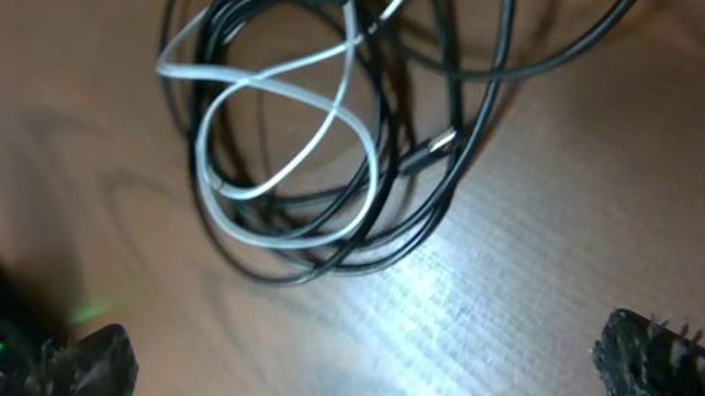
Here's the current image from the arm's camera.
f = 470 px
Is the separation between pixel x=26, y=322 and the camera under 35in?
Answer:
yes
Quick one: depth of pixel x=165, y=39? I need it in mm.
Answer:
~278mm
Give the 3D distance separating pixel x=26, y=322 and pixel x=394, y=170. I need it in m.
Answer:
~0.374m
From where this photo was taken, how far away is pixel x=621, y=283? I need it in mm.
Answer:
~178mm
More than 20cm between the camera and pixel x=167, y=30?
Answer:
yes
